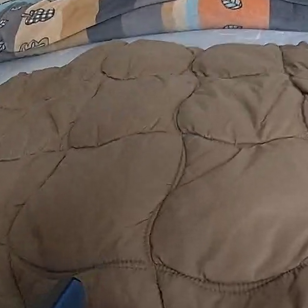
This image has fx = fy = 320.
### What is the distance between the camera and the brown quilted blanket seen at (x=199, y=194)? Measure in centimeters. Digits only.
17.2

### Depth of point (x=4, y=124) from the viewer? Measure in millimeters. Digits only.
327

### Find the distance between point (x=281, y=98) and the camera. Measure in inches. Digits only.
8.7

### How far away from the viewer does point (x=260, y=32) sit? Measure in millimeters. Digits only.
682

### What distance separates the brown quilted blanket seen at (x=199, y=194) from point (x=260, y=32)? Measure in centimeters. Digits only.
63.8

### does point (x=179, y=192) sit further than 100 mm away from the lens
yes

